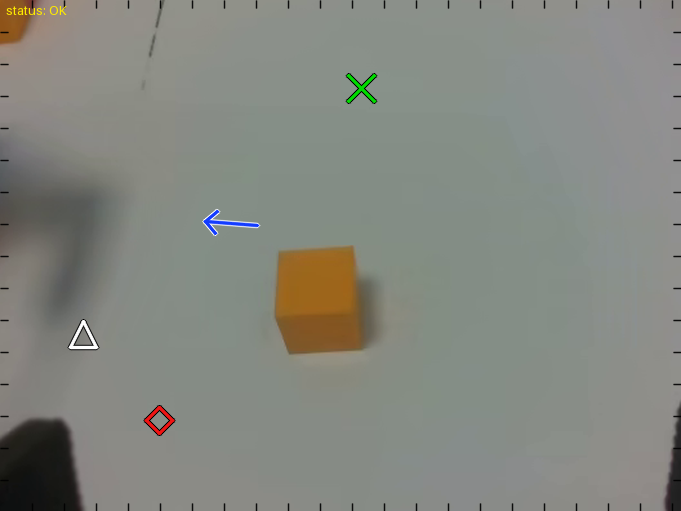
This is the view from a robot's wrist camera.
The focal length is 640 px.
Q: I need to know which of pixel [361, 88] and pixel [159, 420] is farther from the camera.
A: Farther: pixel [361, 88]
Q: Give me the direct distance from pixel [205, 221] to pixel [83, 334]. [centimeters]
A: I get 10.3 centimetres.
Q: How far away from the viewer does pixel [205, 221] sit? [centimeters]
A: I'd say 43.2 centimetres.
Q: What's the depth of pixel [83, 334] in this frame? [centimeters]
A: Estimated at 38.7 centimetres.
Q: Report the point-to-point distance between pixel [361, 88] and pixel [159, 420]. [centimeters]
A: It's about 28.4 centimetres.
